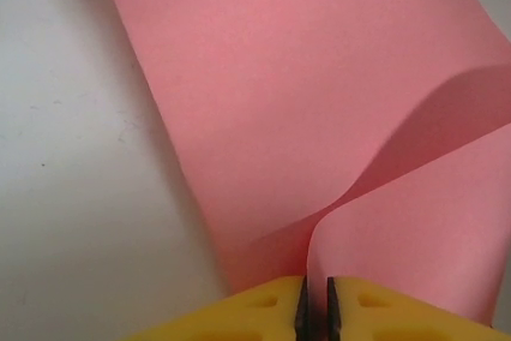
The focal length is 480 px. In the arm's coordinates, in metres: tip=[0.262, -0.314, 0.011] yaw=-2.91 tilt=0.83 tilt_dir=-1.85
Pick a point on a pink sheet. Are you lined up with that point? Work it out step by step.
Pink sheet: pixel (350, 109)
Spot straight below the gripper: (319, 297)
Error right in the picture ≈ 0.009 m
Error up in the picture ≈ 0.040 m
Picture right, in the arm's axes = (cos(yaw), sin(yaw)) = (cos(-2.91), sin(-2.91)) = (-0.973, -0.230)
Picture up, in the arm's axes = (-sin(yaw), cos(yaw)) = (0.230, -0.973)
Move = error right × picture right + error up × picture up = 0.009 × (-0.973, -0.230) + 0.040 × (0.230, -0.973) = (0.000, -0.041) m
New position = tip + move = (0.262, -0.314) + (0.000, -0.041) = (0.262, -0.355) m
Distance to move = √(0.000² + (-0.041)²) = 0.041 m
Lined up (within 0.02 m)? 0.041 ≥ 0.02, so no
